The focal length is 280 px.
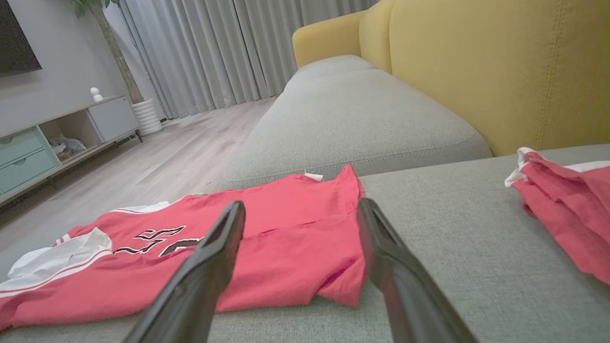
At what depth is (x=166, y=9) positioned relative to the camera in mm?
3252

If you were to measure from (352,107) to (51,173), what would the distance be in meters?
2.19

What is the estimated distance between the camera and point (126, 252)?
0.30 metres

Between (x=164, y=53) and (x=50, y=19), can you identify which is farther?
(x=164, y=53)

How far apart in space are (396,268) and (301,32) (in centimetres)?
285.1

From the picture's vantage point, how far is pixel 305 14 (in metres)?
3.22

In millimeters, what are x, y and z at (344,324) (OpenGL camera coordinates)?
(26, -99, -175)

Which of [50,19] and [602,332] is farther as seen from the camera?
[50,19]

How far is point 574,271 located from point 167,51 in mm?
4078

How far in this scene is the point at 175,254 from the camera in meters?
0.27

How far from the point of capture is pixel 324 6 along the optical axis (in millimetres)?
3187

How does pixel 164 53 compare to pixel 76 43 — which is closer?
pixel 76 43

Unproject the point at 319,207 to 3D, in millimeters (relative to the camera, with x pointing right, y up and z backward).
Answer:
(16, -40, -303)

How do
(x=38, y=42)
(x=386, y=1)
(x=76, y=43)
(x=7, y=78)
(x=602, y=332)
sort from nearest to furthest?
(x=602, y=332) → (x=386, y=1) → (x=7, y=78) → (x=38, y=42) → (x=76, y=43)

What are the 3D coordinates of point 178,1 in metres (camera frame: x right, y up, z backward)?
(-1.460, 1.957, -3.215)

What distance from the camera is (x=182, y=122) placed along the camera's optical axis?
3.32m

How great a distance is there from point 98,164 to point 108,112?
18.76 inches

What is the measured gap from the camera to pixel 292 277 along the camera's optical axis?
206 mm

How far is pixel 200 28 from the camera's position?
3.32 m

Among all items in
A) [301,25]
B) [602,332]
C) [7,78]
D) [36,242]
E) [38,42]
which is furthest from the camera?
[301,25]

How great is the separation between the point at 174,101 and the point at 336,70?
2823mm

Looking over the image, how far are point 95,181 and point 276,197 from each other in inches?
86.62

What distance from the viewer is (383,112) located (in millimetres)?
655
